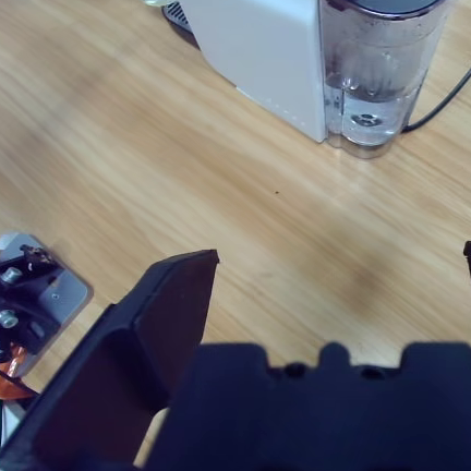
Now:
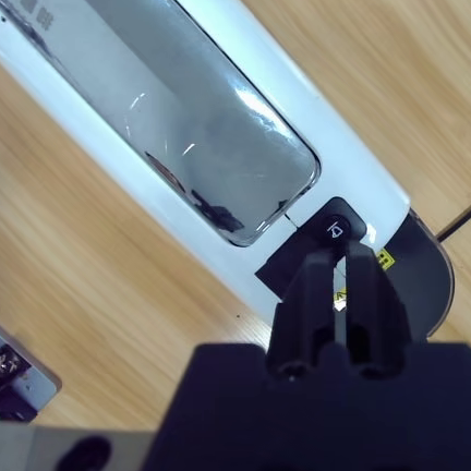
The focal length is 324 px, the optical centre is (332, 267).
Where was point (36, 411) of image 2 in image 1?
[58, 325]
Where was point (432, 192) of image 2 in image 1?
[434, 60]
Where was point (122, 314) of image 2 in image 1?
[162, 206]
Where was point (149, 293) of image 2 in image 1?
[189, 183]
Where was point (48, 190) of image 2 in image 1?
[104, 113]
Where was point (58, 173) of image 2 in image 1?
[114, 100]
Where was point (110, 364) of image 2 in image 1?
[147, 260]
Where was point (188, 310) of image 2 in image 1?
[226, 193]
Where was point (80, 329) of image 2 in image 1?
[119, 228]
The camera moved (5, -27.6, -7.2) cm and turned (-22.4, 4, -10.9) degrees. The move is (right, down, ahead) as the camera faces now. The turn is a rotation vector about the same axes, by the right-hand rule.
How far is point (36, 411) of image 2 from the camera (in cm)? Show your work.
Same point in image 1: (58, 325)
Lens distortion: too large to triangulate
Estimated depth: about 35.2 cm
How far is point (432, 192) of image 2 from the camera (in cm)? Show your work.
Same point in image 1: (434, 60)
Lens distortion: small
With the camera's turn undone = (434, 60) rotated by (22.4, -4, 10.9) degrees = (514, -144)
Disparity in y = -144 - 192 = -336 px
Pixels from centre = -144 - 267 = -411 px
Depth = (focal length * move down - pixels from centre * move ahead) / disparity = (324 * (-27.6) - (-411) * (-7.2)) / (-336) = (-8942.4 - 2959.2) / (-336) = -11901.6 / (-336) = 35.4 cm
